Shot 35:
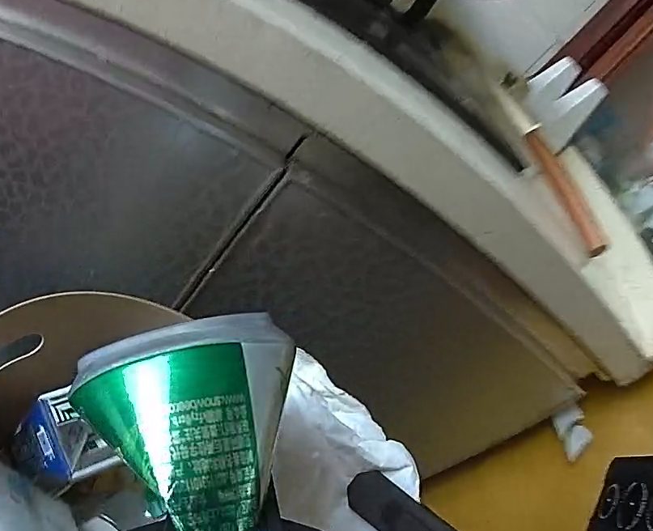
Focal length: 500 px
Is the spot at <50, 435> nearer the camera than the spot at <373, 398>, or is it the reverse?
the spot at <50, 435>
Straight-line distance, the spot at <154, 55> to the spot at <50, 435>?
21.5 centimetres
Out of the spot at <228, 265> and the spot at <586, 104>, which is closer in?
the spot at <228, 265>
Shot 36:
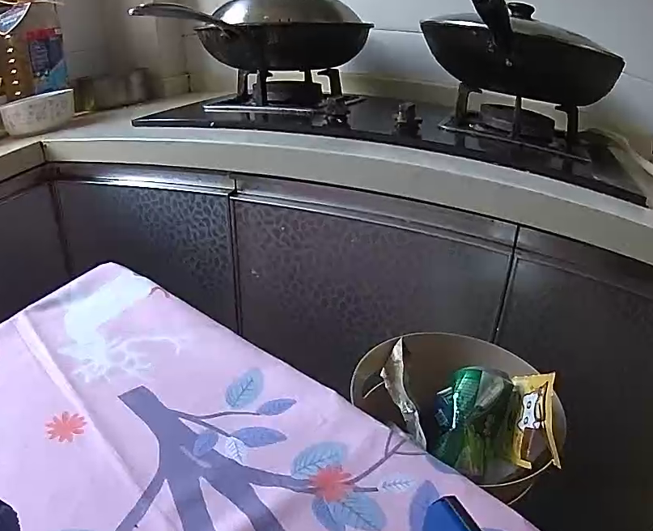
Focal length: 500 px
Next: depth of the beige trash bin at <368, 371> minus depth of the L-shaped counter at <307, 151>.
-10.1 centimetres
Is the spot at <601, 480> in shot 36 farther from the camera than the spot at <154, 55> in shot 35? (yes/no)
yes
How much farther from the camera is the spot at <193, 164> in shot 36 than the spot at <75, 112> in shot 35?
38.6 centimetres
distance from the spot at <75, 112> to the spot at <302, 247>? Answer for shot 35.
17.6 centimetres
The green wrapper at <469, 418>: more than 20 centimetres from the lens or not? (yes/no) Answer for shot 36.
yes
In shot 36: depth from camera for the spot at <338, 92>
83.4 centimetres
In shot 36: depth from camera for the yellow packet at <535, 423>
38.1 centimetres
